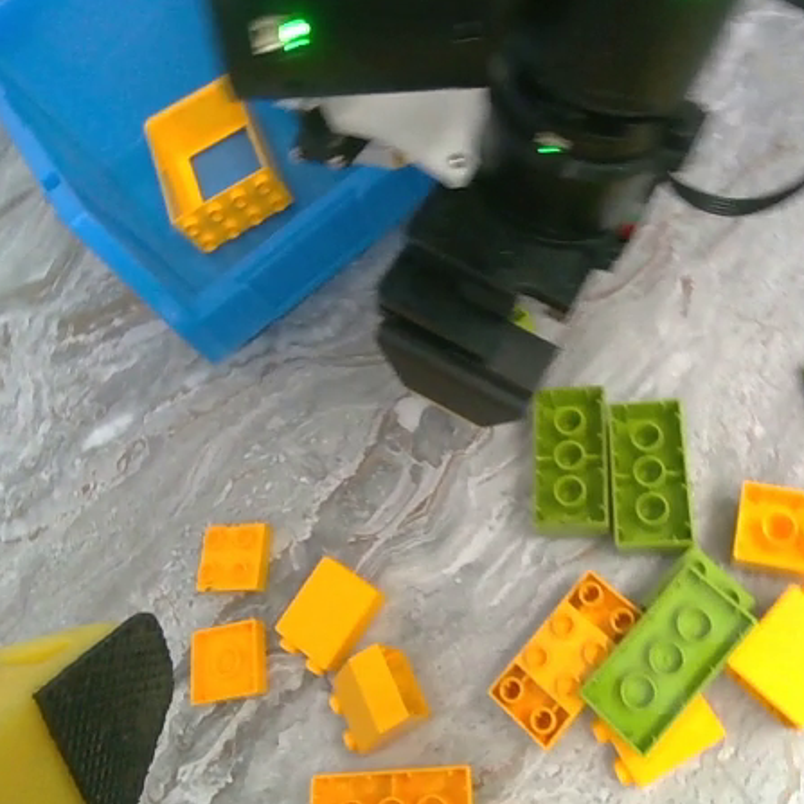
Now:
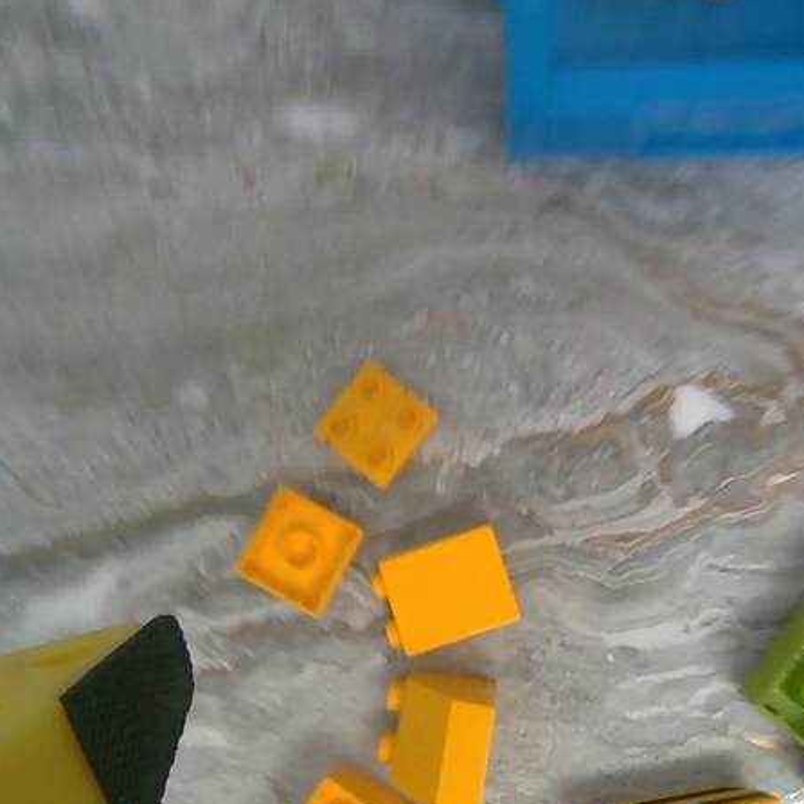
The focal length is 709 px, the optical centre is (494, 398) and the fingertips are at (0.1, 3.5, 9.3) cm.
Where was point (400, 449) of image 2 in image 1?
[254, 558]
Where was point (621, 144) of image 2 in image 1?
[265, 310]
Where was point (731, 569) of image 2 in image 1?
[492, 475]
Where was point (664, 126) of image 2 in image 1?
[270, 282]
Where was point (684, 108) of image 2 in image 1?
[268, 266]
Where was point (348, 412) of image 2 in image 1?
[208, 561]
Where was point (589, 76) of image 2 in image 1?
[209, 290]
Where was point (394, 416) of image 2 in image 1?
[237, 542]
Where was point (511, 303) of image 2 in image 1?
[274, 436]
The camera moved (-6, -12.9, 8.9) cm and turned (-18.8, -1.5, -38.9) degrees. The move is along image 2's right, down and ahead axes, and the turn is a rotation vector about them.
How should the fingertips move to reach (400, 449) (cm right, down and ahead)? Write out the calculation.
In image 1: (254, 558)
Lens distortion: small
With the camera's turn undone = (254, 558) rotated by (18.8, 1.5, 38.9) degrees = (299, 158)
Disparity in y = 158 - 449 = -291 px
Pixels from centre = 158 - 398 = -240 px
Depth = (focal length · move down - pixels from centre · move ahead) / disparity = (709 · (-12.9) - (-240) · 8.9) / (-291) = (-9146.1 - (-2136)) / (-291) = -7010.1 / (-291) = 24.1 cm
Right of the camera = (x - centre x) · depth / focal length = (400 - 494) · 24.1 / 709 = -3.2 cm
Down from the camera = (y - centre y) · depth / focal length = (449 - 398) · 24.1 / 709 = 1.7 cm
Offset = (right, down, depth) - fingertips = (-3.2, 1.7, 24.1) - (0.1, 3.5, 9.3) = (-3.3, -1.8, 14.8) cm
Would closing now pinch that exact spot? no
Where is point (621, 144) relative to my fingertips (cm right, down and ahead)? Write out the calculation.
In image 1: (265, 310)
Lens distortion: small
With the camera's turn undone = (265, 310) rotated by (18.8, 1.5, 38.9) degrees = (457, -68)
Disparity in y = -68 - 144 = -212 px
Pixels from centre = -68 - 398 = -466 px
Depth = (focal length · move down - pixels from centre · move ahead) / disparity = (709 · (-12.9) - (-466) · 8.9) / (-212) = (-9146.1 - (-4147.4)) / (-212) = -4998.7 / (-212) = 23.6 cm
Right of the camera = (x - centre x) · depth / focal length = (621 - 494) · 23.6 / 709 = 4.2 cm
Down from the camera = (y - centre y) · depth / focal length = (144 - 398) · 23.6 / 709 = -8.5 cm
Offset = (right, down, depth) - fingertips = (4.2, -8.5, 23.6) - (0.1, 3.5, 9.3) = (4.1, -12.0, 14.3) cm
Would closing now pinch that exact spot? no
